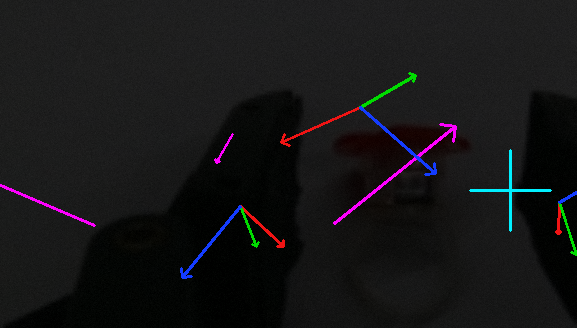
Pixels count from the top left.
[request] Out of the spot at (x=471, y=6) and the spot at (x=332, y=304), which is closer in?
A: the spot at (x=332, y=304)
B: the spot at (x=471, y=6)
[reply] A
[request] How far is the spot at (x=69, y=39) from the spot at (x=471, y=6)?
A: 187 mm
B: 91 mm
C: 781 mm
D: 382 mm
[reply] B
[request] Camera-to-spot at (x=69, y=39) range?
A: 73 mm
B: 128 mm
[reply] B
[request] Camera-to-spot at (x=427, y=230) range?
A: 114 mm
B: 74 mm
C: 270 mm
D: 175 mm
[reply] A
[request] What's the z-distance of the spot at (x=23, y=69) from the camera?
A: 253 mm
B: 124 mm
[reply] B
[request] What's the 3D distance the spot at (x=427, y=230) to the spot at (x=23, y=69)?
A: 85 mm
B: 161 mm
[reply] A
